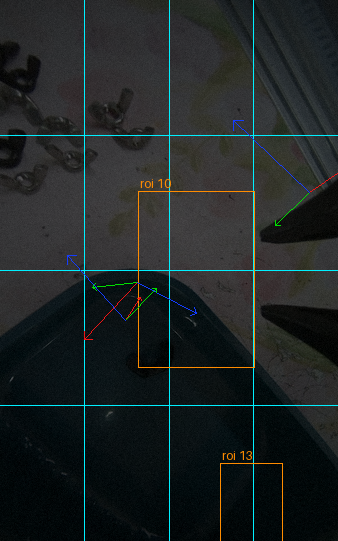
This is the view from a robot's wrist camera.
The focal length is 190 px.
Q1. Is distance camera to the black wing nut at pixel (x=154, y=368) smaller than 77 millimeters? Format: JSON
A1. {"value": false}

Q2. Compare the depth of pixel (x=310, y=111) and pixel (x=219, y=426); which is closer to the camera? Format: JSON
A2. {"value": "pixel (x=219, y=426)"}

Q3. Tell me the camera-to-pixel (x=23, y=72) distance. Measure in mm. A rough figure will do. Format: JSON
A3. {"value_mm": 149}

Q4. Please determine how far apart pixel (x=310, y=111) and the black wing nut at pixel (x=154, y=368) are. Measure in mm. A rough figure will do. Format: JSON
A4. {"value_mm": 331}

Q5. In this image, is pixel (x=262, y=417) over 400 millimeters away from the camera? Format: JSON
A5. {"value": false}

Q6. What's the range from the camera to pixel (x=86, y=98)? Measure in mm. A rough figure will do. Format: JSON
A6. {"value_mm": 165}

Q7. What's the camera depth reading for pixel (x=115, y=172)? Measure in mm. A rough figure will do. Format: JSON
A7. {"value_mm": 169}

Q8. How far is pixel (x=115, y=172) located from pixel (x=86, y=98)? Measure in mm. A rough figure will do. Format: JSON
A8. {"value_mm": 67}

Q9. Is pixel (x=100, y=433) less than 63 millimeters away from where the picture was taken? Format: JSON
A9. {"value": false}

